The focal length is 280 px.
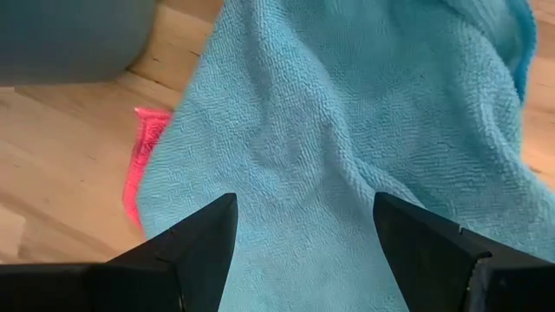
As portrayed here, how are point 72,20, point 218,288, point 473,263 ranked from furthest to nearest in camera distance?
1. point 72,20
2. point 218,288
3. point 473,263

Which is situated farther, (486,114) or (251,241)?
(251,241)

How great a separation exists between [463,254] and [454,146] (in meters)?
0.095

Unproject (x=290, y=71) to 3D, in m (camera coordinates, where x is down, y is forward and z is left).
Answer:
(-0.045, 0.149, -0.004)

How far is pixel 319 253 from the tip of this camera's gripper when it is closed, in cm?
6.7

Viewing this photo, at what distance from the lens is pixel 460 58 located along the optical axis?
0.132 meters

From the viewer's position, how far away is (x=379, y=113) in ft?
0.508

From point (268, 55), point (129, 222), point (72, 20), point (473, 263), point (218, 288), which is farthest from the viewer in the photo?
point (129, 222)

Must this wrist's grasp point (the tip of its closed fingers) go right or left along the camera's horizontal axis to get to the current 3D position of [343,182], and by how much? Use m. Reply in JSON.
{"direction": "right", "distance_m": 0.023}

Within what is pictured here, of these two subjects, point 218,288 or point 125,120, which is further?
point 125,120

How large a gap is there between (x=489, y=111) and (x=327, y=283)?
0.408 feet

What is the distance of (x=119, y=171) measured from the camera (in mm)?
195

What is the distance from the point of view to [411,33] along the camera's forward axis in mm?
143

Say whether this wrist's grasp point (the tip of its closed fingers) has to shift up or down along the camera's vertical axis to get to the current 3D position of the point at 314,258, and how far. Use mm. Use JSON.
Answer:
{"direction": "down", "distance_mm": 41}

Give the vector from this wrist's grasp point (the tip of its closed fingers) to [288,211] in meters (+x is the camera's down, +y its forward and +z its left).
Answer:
(0.013, 0.054, 0.007)

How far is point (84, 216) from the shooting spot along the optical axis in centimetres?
20.5

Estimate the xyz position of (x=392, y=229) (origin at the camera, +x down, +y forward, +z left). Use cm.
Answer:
(2.4, 9.1, -3.6)

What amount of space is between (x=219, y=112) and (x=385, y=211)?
10.6 cm

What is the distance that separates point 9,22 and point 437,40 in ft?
0.565

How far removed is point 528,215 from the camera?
0.433ft

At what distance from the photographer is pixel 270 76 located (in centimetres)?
15.2

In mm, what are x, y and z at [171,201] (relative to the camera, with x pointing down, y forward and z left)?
(28, 172, 69)

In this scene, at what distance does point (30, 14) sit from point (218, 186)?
110 millimetres

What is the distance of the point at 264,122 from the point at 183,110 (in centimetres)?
4.9

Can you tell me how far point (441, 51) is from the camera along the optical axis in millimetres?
136

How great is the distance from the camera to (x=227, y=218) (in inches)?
3.49
